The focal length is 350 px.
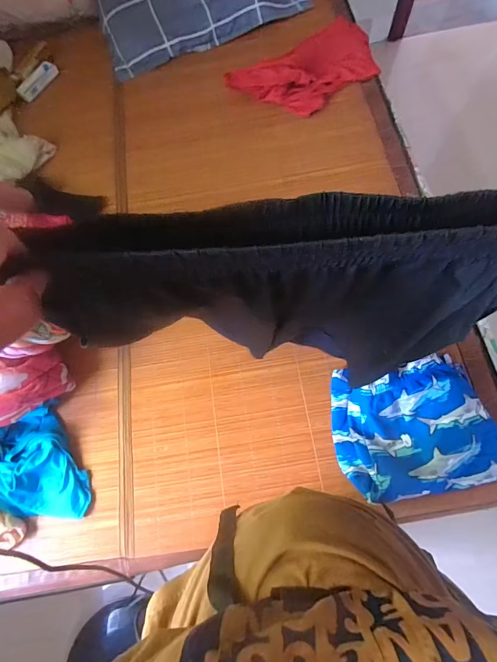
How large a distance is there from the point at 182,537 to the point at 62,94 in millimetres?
1179

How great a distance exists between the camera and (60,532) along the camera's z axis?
24.29 inches

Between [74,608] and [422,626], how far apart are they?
1.553m

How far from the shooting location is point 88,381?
0.731 metres

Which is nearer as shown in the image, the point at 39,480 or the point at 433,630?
the point at 433,630

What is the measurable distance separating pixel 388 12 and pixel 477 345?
5.357 ft

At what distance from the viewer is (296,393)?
2.266 feet

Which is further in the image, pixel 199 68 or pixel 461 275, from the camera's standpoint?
pixel 199 68

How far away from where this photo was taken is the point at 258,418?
2.240 feet

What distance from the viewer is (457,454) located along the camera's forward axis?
0.568 m

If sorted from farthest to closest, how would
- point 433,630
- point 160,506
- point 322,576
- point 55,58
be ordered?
1. point 55,58
2. point 160,506
3. point 322,576
4. point 433,630

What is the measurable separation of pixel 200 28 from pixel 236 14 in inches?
4.28

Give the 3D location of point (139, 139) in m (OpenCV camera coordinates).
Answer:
(-0.289, -0.508, 0.917)

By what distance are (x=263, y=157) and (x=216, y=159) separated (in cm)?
12.4

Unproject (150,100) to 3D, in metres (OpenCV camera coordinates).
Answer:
(-0.271, -0.635, 0.952)

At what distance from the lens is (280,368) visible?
0.711 m

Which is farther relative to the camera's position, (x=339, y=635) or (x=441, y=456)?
(x=441, y=456)

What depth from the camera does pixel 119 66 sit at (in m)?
0.991

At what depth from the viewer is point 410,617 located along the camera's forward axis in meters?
0.197

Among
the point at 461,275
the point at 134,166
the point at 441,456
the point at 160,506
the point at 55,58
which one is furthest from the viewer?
the point at 55,58

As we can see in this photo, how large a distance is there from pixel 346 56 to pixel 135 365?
934mm

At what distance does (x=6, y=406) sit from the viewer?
611 mm

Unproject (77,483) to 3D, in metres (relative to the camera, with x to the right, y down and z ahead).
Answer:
(-0.320, 0.286, 0.648)
